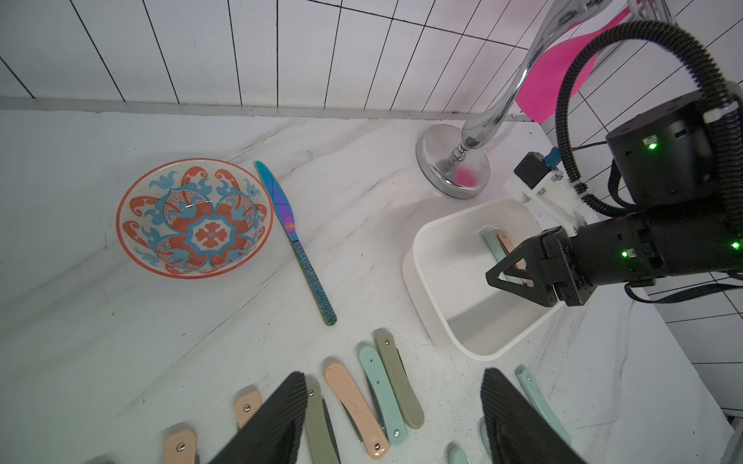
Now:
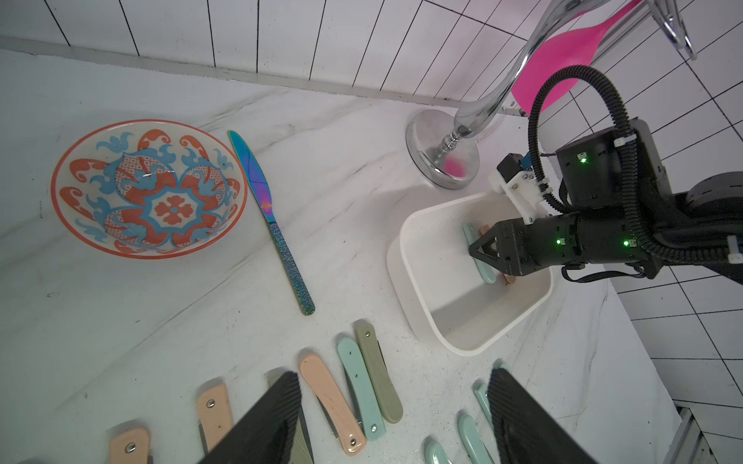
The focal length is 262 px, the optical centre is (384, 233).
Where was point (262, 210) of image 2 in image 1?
[286, 230]
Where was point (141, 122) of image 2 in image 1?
[184, 161]
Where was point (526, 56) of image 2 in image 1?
[525, 69]
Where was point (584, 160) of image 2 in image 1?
moved
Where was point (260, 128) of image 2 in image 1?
[281, 157]
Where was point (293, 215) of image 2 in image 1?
[314, 233]
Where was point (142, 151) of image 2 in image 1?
[185, 186]
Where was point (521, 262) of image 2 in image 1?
moved
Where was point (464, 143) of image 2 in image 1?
[474, 154]
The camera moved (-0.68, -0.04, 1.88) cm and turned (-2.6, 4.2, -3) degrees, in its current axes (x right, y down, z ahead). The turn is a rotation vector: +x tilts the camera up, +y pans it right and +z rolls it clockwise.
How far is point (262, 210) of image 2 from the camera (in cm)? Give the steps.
In image 1: (286, 230)
Lens distortion: small
With the camera's turn undone = (286, 230) rotated by (2.6, -4.2, 3) degrees = (264, 212)
Shift in x = 264 - 262 = 2 px, too small to triangulate
Estimated depth: about 29.5 cm
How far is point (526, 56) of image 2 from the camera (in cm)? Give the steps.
In image 1: (525, 69)
Lens distortion: small, but non-square pixels can throw off triangulation
Estimated depth: about 32.7 cm
